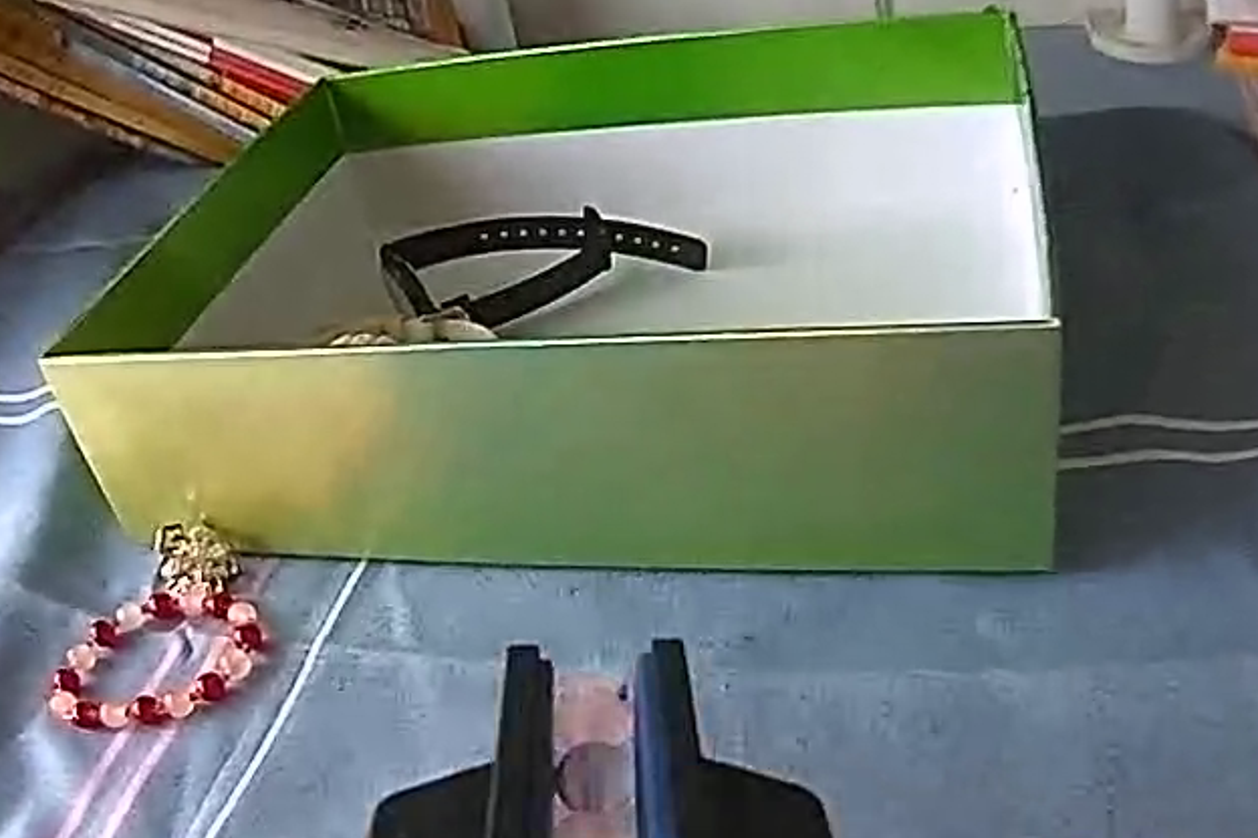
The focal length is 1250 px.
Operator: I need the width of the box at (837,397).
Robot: approx. 30.1 centimetres
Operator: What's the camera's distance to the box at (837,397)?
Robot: approx. 27.4 centimetres
